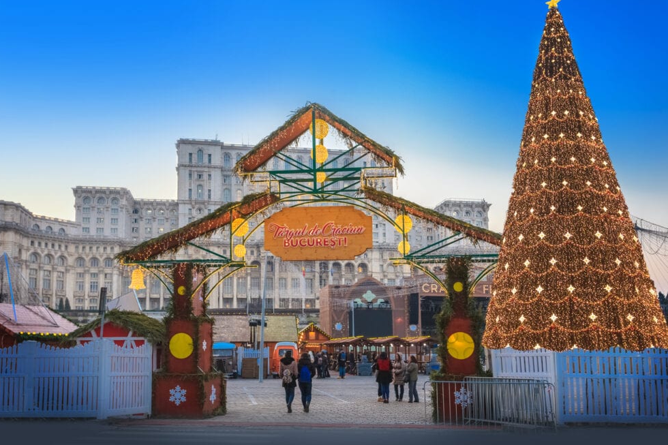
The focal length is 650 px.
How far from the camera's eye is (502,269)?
45.1 ft

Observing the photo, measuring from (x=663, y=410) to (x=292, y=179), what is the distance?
31.0 ft

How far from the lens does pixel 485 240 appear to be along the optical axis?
16.3m

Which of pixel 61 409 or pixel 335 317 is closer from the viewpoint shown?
pixel 61 409

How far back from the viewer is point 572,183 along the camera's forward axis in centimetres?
1310

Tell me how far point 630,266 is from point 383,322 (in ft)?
178

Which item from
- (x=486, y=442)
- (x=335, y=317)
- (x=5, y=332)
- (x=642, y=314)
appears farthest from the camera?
(x=335, y=317)

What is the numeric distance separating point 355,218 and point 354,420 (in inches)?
188

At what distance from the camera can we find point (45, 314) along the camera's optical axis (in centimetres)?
2519

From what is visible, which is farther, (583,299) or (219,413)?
(219,413)

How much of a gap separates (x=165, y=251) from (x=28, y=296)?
15.2 metres

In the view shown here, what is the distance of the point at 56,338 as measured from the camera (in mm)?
22982

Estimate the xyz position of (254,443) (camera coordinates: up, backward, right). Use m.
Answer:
(-3.64, -10.78, -1.31)

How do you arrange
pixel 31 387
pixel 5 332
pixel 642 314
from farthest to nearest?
pixel 5 332 > pixel 31 387 > pixel 642 314

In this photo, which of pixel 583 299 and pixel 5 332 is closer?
pixel 583 299

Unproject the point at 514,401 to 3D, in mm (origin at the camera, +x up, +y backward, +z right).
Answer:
(-3437, -12586, 3469)

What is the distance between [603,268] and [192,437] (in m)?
8.35

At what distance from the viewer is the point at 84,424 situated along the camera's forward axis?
13.9 meters

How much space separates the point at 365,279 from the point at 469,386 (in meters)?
51.7

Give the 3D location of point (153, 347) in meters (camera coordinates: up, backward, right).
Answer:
(-3.30, -17.32, -4.79)

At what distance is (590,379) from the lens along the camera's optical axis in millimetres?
13097

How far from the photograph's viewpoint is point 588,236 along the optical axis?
12816mm

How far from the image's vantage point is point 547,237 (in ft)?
42.7
